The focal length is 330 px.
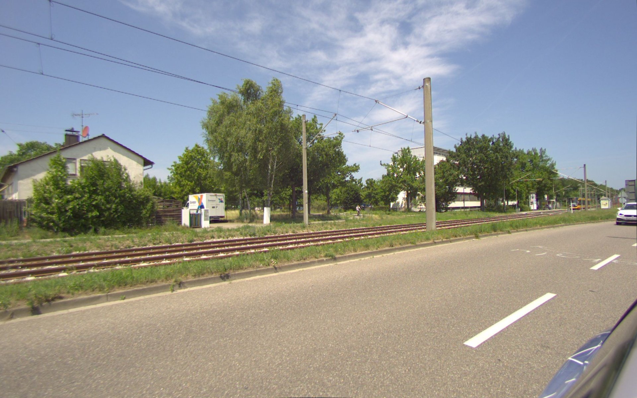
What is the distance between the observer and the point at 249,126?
26.2 m

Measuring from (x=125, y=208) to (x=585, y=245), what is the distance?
22085 millimetres

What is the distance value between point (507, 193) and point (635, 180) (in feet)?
55.1

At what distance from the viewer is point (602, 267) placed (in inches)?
279

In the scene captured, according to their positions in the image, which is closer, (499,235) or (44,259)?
(44,259)

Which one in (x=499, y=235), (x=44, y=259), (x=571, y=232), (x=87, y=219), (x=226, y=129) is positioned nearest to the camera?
(x=44, y=259)

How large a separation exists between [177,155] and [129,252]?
1771 inches

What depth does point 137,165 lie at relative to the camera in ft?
92.5

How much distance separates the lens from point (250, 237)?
16343 millimetres

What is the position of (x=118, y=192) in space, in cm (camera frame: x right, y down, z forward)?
(-1141, -16, 1920)

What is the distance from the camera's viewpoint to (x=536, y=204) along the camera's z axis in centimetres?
7616

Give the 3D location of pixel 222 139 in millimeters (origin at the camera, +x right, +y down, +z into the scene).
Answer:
(-8322, -4898, 29885)

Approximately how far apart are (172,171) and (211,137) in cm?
2879

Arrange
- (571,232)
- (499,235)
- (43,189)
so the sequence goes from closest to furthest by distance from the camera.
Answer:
(499,235) → (571,232) → (43,189)

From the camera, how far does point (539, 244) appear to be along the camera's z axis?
34.8 ft

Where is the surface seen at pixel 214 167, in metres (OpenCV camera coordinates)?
(-9.94, -2.60, 32.80)

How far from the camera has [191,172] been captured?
53.4 metres

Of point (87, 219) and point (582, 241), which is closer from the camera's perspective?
point (582, 241)

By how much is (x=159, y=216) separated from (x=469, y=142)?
52.2 m

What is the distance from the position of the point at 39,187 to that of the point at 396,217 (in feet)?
87.0

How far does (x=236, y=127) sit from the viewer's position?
28.7m

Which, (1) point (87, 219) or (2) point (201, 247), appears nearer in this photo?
(2) point (201, 247)

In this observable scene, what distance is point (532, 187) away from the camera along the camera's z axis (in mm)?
73971
